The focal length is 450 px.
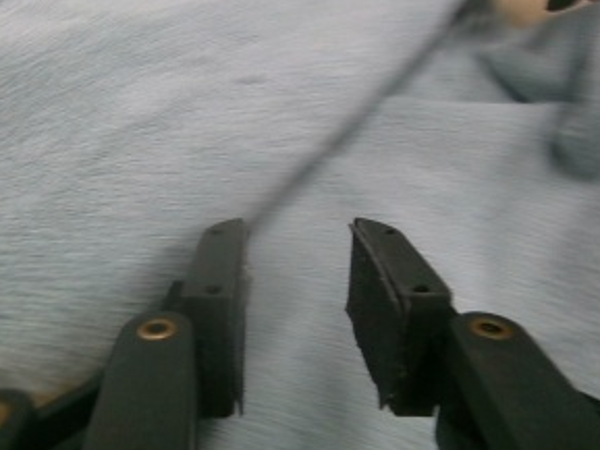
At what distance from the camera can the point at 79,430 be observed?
0.06 metres

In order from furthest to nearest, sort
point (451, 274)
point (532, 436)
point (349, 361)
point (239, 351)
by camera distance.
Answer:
1. point (451, 274)
2. point (349, 361)
3. point (239, 351)
4. point (532, 436)

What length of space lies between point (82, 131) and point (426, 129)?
15.3 centimetres

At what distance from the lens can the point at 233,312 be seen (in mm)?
74

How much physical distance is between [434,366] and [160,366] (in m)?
0.04

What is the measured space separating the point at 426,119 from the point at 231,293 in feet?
0.56

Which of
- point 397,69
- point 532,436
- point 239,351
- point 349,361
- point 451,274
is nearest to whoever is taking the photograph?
point 532,436

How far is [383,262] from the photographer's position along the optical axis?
0.279ft

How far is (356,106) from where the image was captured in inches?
7.86

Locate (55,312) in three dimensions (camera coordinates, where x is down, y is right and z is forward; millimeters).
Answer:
(18, -49, 86)

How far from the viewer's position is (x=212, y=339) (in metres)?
0.07

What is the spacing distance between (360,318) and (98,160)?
7.7 cm

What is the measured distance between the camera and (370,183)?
18.0cm

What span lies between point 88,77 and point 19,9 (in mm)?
46

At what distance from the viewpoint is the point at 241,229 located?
0.10m

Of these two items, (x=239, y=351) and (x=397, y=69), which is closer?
(x=239, y=351)

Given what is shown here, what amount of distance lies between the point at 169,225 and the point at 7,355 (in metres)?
0.05

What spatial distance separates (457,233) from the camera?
0.602ft

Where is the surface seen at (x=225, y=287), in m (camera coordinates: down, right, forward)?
(0.010, -0.013, 0.075)

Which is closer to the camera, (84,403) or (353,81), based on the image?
(84,403)

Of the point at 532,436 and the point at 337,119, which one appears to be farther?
the point at 337,119

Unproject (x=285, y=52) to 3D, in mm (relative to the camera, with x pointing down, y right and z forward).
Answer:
(-74, -7, 194)

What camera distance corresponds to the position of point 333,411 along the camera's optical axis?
126mm
